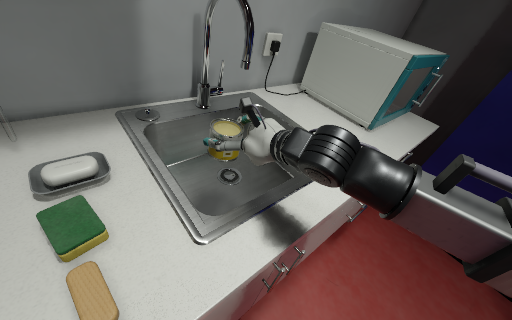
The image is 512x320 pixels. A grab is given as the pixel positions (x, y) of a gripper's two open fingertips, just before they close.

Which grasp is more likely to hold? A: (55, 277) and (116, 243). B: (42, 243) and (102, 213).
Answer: B

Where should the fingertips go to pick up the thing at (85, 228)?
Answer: [[42, 246], [104, 214]]

